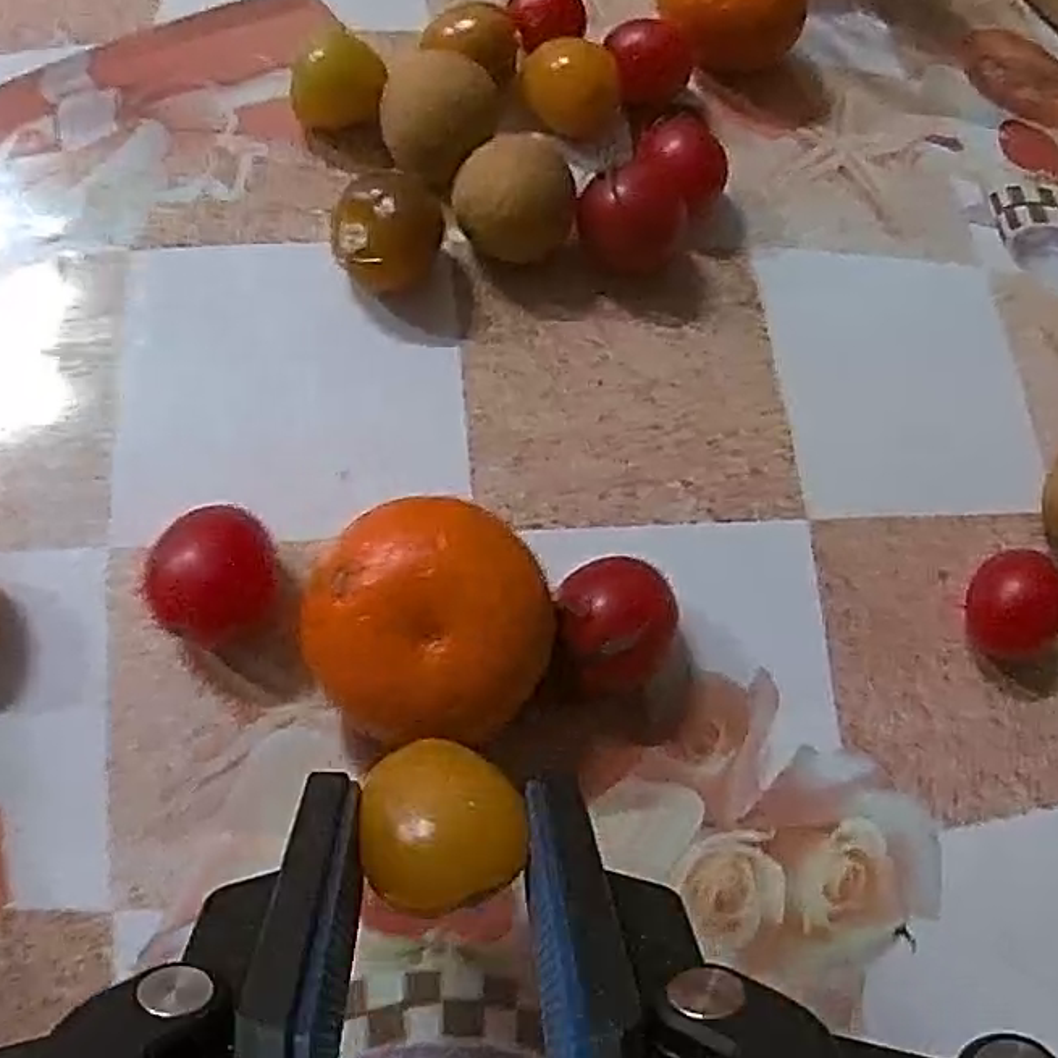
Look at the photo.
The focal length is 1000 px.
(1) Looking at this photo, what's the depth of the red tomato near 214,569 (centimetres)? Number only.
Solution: 15.3
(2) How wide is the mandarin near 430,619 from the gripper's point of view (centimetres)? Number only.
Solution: 3.6
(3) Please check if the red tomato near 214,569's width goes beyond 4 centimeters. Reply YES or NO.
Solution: NO.
